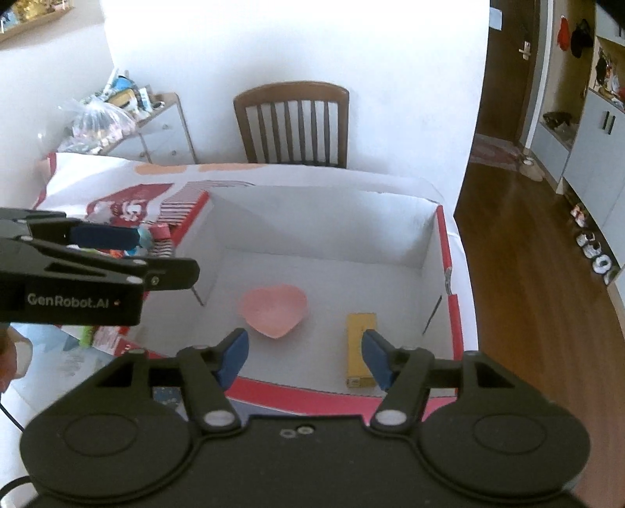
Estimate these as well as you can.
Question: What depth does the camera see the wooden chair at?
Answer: 107.6 cm or so.

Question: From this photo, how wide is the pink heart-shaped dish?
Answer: Something like 7.2 cm.

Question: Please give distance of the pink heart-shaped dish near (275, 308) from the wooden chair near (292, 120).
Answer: Roughly 99.6 cm in a straight line.

